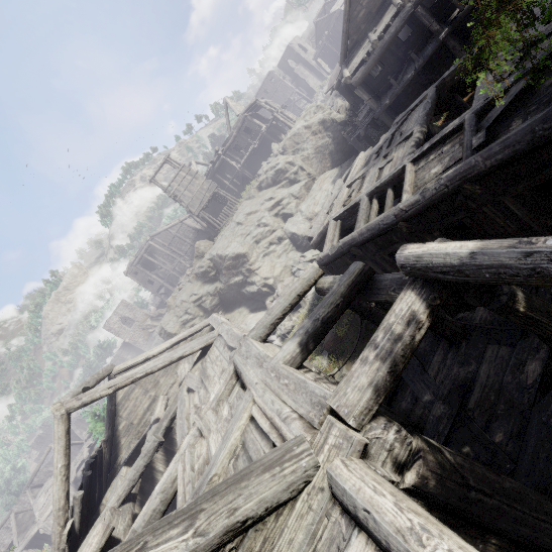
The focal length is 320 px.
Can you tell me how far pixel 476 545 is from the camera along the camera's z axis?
3.26m

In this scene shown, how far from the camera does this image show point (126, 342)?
6167 centimetres

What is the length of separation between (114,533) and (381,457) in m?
10.1

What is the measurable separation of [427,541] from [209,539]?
168 cm

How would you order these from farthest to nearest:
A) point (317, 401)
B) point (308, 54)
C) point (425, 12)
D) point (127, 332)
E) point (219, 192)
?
point (308, 54) → point (127, 332) → point (219, 192) → point (425, 12) → point (317, 401)

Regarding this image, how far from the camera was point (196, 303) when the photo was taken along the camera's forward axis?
2589cm

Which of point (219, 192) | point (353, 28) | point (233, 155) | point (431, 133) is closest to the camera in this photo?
point (431, 133)

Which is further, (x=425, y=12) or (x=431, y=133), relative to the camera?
(x=425, y=12)

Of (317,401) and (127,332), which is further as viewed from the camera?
(127,332)

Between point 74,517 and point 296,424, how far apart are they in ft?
36.8

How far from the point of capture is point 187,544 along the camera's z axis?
2665mm

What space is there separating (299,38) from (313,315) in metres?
91.2

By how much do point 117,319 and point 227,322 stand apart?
5411 centimetres

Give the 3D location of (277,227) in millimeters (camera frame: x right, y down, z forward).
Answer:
(58, -3754, 24734)

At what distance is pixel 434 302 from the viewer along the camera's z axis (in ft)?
11.6

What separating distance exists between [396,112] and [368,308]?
18.1m

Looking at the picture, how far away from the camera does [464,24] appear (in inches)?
686

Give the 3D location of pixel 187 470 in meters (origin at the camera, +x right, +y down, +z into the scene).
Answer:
(-1.63, 3.56, 6.08)

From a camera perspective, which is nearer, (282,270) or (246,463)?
(246,463)

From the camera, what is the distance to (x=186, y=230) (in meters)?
51.0

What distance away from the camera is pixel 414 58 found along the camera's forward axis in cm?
1715

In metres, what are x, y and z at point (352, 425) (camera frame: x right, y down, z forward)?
(0.75, 1.46, 3.21)

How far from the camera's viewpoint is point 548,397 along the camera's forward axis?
174 inches
